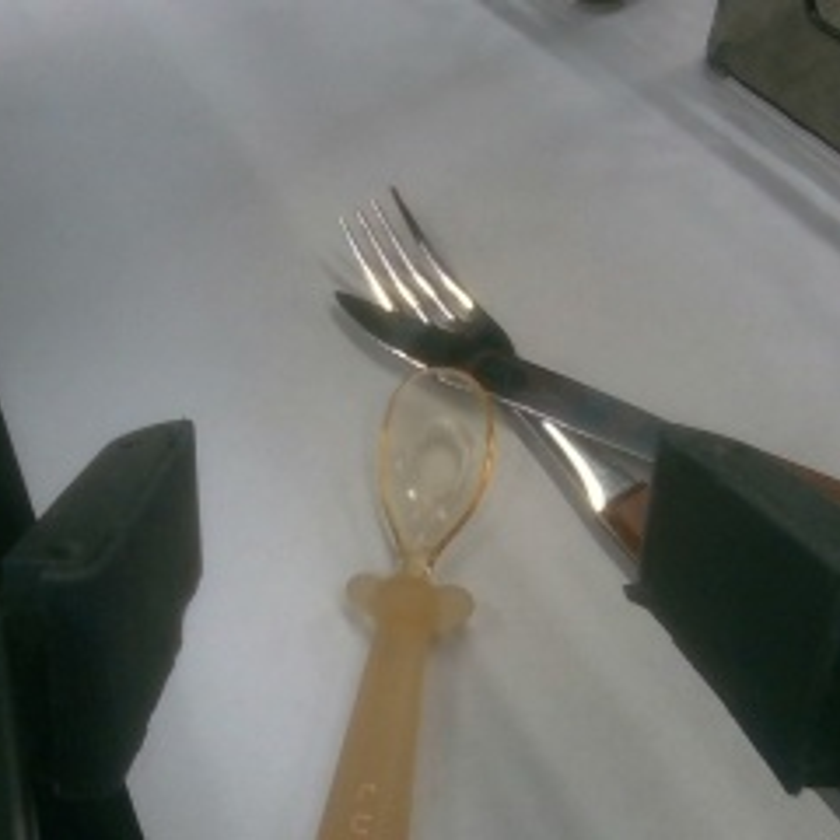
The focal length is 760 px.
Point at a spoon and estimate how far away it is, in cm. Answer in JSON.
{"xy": [439, 446], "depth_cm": 19.1}
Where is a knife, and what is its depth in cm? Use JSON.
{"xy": [596, 432], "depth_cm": 18.0}
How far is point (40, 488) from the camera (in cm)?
20.0
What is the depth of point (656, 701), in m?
0.15
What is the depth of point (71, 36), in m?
0.31
